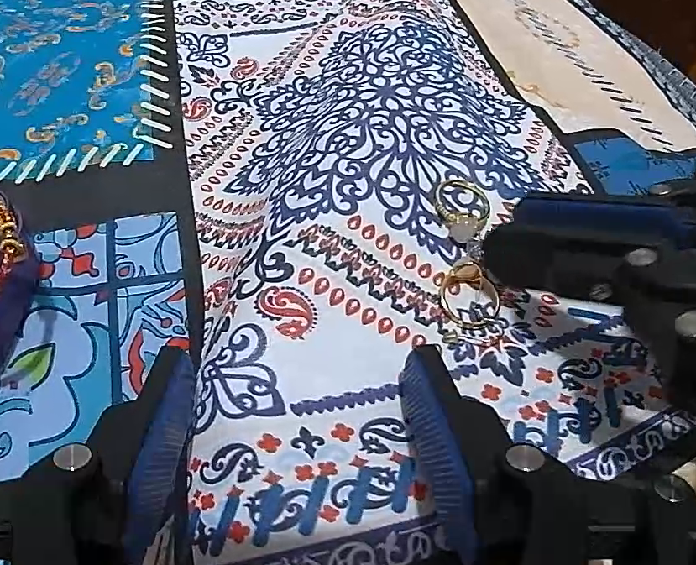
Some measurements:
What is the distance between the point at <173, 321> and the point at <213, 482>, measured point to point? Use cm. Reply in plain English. I'd say 7.1 cm.
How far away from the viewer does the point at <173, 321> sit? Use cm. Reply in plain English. 16.5 cm or so.
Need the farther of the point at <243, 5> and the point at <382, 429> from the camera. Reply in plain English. The point at <243, 5>, I'd say.
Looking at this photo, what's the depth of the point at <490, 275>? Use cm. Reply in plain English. 15.6 cm, roughly.
